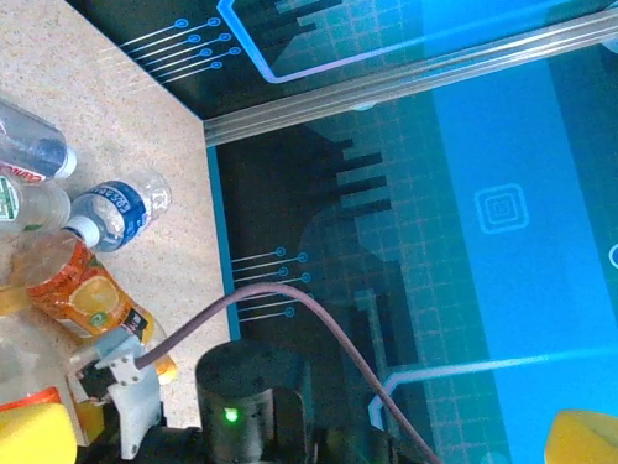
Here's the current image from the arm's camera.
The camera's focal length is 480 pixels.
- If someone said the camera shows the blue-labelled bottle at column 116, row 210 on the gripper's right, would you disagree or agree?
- disagree
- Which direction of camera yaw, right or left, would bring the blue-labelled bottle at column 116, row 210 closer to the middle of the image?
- left
